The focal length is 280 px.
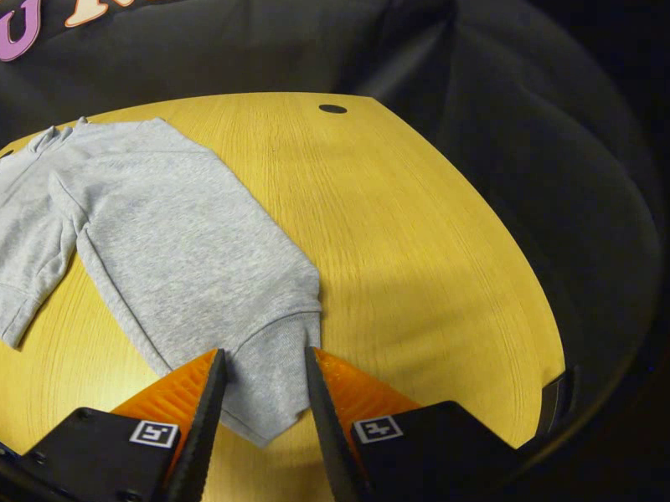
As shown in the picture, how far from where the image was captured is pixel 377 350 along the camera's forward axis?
0.553 feet

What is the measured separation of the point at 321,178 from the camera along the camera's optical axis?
28.8cm

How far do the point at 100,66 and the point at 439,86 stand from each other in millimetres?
916

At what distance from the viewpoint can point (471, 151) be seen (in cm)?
65.0

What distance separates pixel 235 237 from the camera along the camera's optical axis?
206mm

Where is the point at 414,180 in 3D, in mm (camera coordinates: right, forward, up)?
(105, 323, 98)

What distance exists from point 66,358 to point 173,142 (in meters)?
0.334

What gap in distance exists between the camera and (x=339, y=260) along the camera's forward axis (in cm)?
21.4

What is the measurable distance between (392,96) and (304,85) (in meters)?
0.249

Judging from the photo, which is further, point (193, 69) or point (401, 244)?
point (193, 69)

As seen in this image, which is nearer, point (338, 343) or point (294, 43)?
point (338, 343)

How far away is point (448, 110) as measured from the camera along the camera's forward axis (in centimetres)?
62.6

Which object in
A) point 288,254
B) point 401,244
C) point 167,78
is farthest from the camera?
point 167,78

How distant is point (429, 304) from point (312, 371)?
0.117 meters

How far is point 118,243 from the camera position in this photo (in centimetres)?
17.5

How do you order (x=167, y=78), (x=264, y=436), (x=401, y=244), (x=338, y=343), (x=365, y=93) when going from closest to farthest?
(x=264, y=436) → (x=338, y=343) → (x=401, y=244) → (x=167, y=78) → (x=365, y=93)

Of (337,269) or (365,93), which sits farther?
(365,93)

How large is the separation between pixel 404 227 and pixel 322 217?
82mm

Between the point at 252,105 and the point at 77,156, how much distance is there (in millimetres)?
360

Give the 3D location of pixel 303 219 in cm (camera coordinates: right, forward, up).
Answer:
(-2.8, 23.8, 3.2)

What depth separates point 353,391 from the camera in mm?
103

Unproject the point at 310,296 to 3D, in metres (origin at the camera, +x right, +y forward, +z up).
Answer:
(-0.015, 0.176, -0.034)

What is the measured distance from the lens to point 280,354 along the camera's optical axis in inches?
5.68
